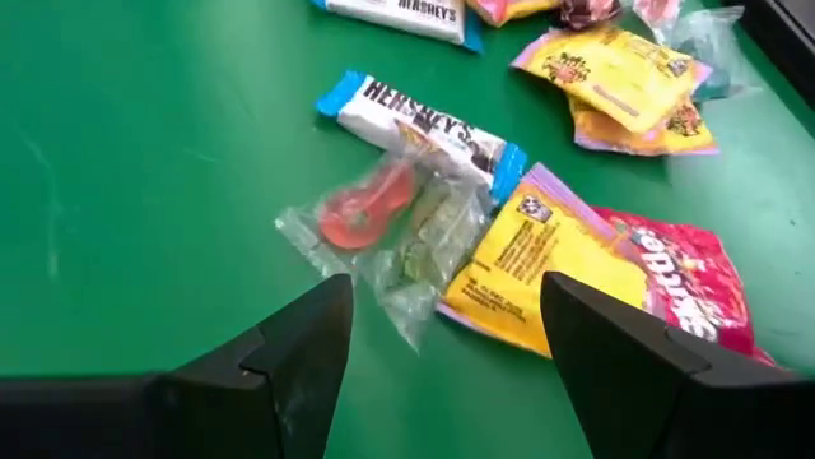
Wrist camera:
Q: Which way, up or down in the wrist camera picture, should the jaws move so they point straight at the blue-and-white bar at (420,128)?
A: up
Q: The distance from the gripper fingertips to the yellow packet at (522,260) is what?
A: 5.4cm
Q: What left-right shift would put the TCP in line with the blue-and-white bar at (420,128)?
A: left by 0.4cm
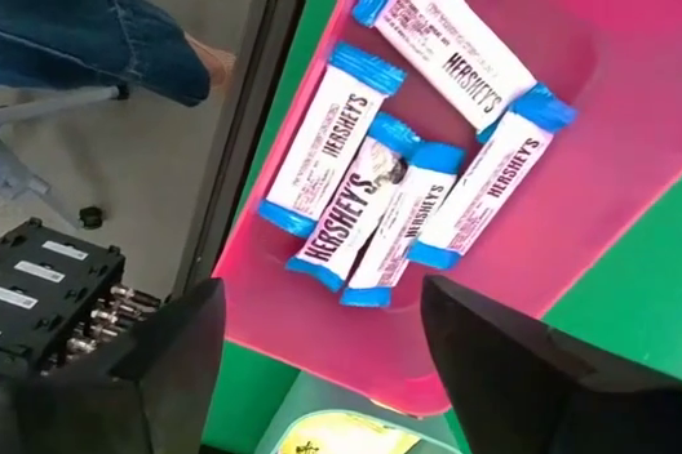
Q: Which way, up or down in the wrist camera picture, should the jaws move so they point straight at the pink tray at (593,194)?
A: up
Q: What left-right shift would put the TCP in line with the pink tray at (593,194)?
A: right by 11.0cm
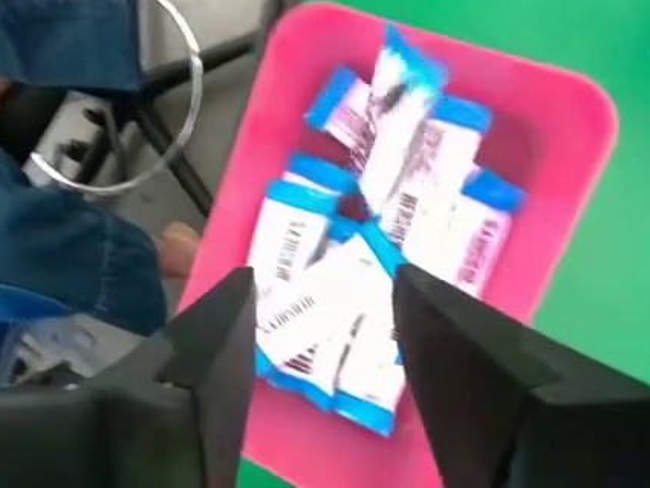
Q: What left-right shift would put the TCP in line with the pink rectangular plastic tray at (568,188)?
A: right by 9.8cm
